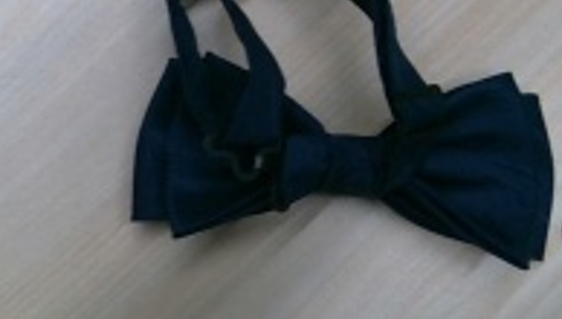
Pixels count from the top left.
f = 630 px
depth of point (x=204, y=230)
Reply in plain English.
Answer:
6.5 inches from the camera.
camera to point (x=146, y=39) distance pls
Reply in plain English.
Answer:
7.3 inches or so.
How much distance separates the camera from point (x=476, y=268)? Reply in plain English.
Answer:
7.4 inches, roughly.
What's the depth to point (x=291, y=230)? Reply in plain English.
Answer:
About 7.2 inches.
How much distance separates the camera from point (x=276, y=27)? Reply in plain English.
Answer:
It's roughly 7.5 inches from the lens.
